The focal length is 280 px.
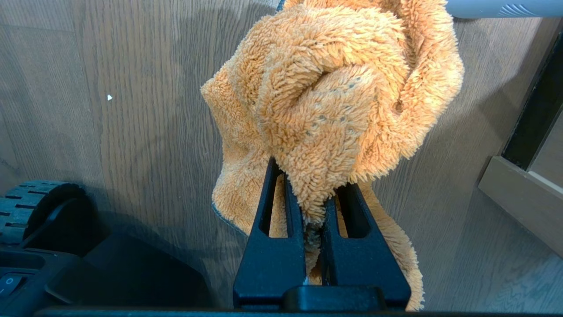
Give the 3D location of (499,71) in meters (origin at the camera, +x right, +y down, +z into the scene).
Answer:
(0.323, -0.124, 0.397)

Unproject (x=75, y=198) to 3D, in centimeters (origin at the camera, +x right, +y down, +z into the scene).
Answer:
(-31.2, 6.4, 43.3)

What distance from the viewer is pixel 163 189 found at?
1.524 ft

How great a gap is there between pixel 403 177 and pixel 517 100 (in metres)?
0.20

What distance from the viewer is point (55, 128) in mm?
421

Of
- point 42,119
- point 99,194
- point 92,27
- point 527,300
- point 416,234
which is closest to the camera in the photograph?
point 92,27

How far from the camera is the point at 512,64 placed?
0.39 m

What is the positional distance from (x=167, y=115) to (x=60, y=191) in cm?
18.9

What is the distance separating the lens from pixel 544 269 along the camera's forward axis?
561 mm

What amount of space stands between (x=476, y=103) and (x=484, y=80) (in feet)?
0.11

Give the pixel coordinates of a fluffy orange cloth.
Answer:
(334, 110)

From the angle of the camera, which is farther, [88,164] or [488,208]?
[488,208]

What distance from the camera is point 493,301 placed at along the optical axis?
0.59m

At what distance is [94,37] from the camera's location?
37.0 centimetres

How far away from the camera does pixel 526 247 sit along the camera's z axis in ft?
1.75

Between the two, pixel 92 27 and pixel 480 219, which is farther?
pixel 480 219

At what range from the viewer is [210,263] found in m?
0.53

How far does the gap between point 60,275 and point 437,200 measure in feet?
1.77
